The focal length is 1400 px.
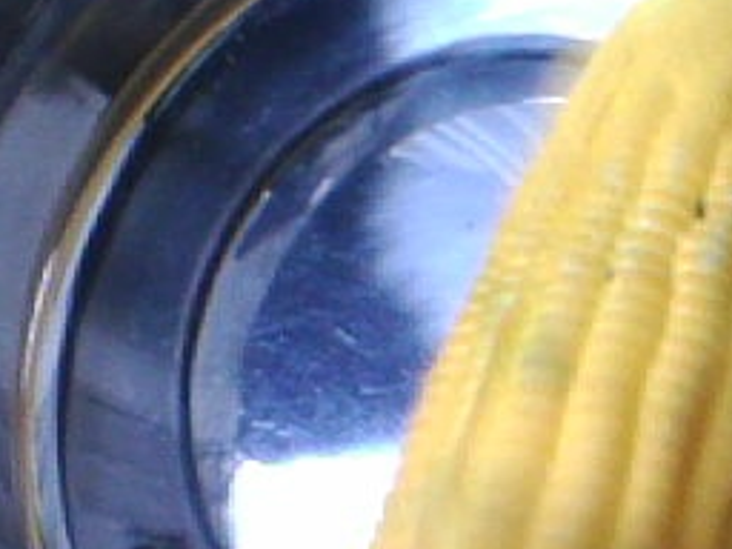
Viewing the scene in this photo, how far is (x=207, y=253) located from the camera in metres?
0.296

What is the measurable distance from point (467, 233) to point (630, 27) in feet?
0.255

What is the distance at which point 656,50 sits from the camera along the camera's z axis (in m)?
0.211

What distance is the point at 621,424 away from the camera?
0.595 ft

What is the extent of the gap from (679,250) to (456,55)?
0.341 ft

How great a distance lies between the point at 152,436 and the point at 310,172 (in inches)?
2.49

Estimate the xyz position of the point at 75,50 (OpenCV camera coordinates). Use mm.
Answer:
(-56, -44, 278)

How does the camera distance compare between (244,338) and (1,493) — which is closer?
(1,493)

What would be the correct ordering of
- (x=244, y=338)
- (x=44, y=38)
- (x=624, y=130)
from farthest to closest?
(x=244, y=338), (x=44, y=38), (x=624, y=130)

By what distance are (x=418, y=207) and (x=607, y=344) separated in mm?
111

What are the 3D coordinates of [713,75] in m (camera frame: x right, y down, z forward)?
(0.052, -0.030, 0.204)

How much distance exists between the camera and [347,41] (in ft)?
0.938

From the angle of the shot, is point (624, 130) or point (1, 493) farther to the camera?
point (1, 493)

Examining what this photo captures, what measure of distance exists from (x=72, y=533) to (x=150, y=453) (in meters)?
0.022

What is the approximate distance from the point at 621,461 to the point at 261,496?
0.126 meters

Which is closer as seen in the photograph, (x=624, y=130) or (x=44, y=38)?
(x=624, y=130)

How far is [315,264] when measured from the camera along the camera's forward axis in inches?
11.72

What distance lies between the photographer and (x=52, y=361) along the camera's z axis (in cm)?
28.9

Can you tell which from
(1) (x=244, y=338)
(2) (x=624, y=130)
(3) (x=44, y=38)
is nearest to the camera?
(2) (x=624, y=130)

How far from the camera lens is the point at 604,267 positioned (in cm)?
19.3

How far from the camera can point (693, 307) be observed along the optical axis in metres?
0.188

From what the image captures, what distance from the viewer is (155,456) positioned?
0.293m

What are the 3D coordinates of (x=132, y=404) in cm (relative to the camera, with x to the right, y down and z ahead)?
(-4.7, 2.7, 29.3)
